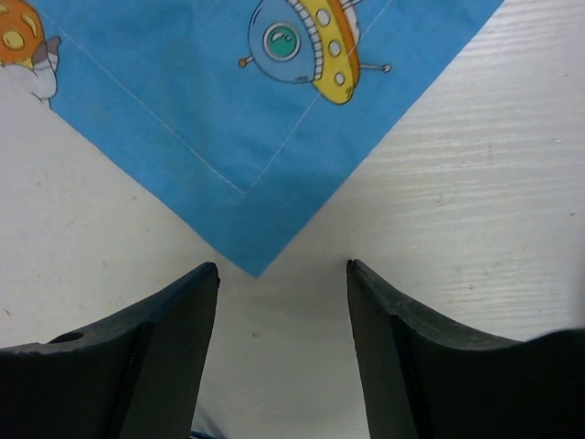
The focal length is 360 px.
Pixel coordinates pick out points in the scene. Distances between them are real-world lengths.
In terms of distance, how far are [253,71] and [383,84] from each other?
50 mm

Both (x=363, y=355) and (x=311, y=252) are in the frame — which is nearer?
(x=363, y=355)

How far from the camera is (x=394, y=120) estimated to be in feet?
0.447

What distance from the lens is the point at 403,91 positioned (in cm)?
13.3

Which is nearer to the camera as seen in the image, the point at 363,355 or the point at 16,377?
the point at 16,377

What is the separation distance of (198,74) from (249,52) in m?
0.022

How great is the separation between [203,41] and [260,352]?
5.37 inches

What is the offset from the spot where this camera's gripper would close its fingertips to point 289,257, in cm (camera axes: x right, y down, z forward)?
(0.3, -0.4, 0.7)

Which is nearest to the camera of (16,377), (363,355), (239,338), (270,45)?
(16,377)

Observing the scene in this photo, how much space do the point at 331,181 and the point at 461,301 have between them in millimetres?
74

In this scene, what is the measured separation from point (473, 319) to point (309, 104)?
0.112 metres

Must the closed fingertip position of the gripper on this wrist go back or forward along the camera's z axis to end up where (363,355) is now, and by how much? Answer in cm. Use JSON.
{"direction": "back", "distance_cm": 3.4}

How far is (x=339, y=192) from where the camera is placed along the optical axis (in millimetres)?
146

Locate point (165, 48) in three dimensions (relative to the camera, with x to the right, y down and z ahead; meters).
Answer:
(-0.051, -0.068, 0.141)

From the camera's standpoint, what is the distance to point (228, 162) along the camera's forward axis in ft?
0.489

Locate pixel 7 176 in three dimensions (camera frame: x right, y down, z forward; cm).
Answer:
(-13.3, -2.1, 16.5)

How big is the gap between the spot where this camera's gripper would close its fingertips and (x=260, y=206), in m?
0.027

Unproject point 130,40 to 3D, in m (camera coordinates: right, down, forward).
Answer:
(-0.065, -0.072, 0.142)

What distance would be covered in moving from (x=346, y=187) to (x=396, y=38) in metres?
0.057

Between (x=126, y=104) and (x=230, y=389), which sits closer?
(x=126, y=104)

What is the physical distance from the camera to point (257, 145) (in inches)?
5.74

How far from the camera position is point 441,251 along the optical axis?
5.77 inches

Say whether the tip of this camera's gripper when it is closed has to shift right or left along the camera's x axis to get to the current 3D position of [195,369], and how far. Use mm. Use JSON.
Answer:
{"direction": "left", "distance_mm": 26}

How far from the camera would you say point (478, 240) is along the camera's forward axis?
143 mm

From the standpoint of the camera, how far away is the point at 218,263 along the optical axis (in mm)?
162

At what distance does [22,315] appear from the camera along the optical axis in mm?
185

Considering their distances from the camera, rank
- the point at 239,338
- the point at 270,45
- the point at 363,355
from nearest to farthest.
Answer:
the point at 363,355, the point at 270,45, the point at 239,338
